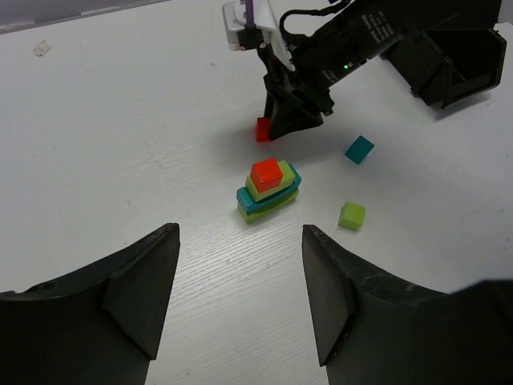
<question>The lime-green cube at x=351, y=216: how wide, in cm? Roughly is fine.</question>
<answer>3 cm</answer>
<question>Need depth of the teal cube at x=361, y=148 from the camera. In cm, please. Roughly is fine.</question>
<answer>43 cm</answer>
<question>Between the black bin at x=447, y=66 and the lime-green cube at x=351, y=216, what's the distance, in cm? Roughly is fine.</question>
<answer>27 cm</answer>
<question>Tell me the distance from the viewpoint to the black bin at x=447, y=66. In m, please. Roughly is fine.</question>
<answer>0.44 m</answer>
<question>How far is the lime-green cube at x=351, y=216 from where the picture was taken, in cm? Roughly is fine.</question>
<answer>39 cm</answer>
